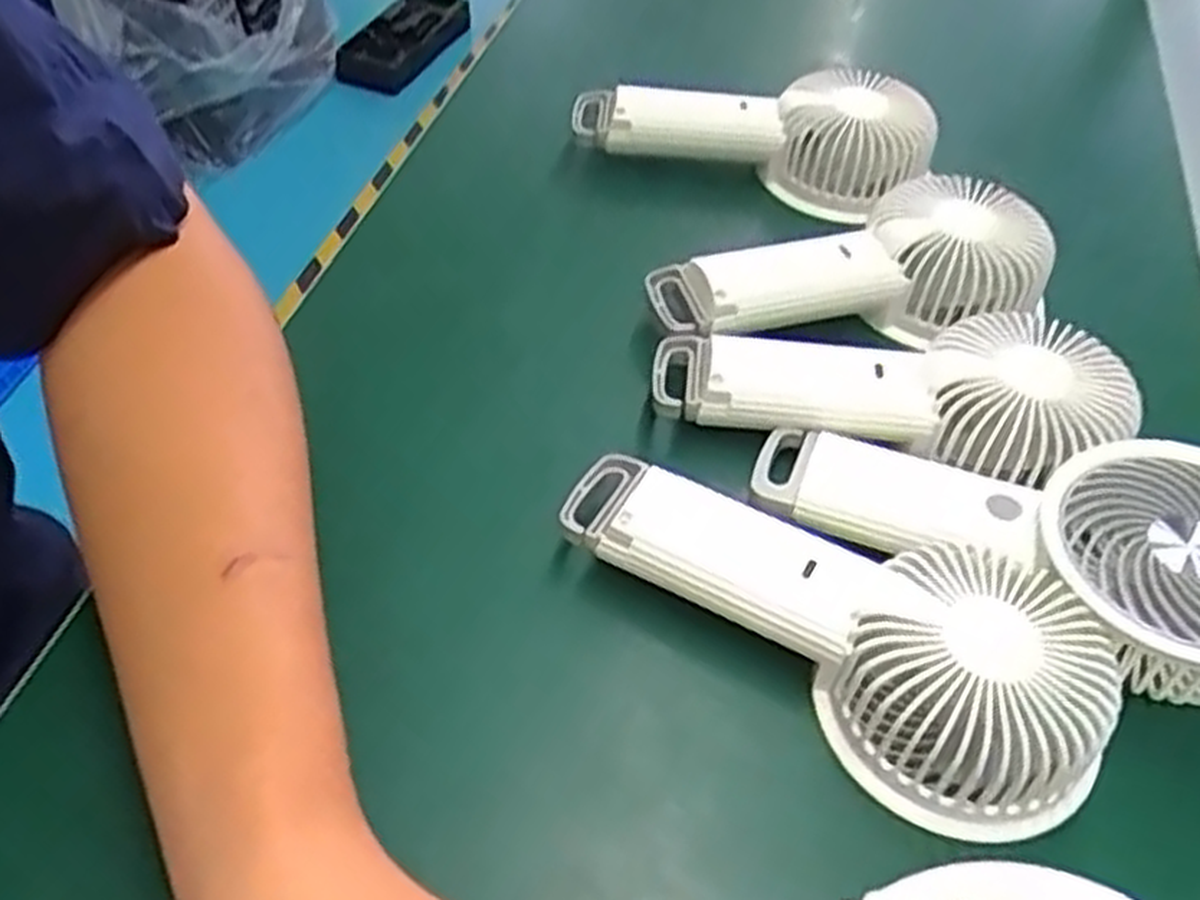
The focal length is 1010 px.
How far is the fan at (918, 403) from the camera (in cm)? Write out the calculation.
Opposite edges: (660, 341), (1140, 431)
Actual size: about 19.2 cm
Size in pixels = sqrt((1140 - 660)^2 + (431 - 341)^2) = 488 px
Distance from the camera = focal length * actual size / size in pixels = 1010 * 19.2 / 488 = 39.7 cm
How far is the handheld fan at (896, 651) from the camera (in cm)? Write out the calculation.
Opposite edges: (563, 533), (1119, 719)
Actual size: about 19.2 cm
Size in pixels = sqrt((1119 - 563)^2 + (719 - 533)^2) = 586 px
Distance from the camera = focal length * actual size / size in pixels = 1010 * 19.2 / 586 = 33.1 cm
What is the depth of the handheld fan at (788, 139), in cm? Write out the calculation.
Opposite edges: (586, 91), (895, 186)
Actual size: about 16.5 cm
Size in pixels = sqrt((895 - 586)^2 + (186 - 91)^2) = 323 px
Distance from the camera = focal length * actual size / size in pixels = 1010 * 16.5 / 323 = 51.6 cm
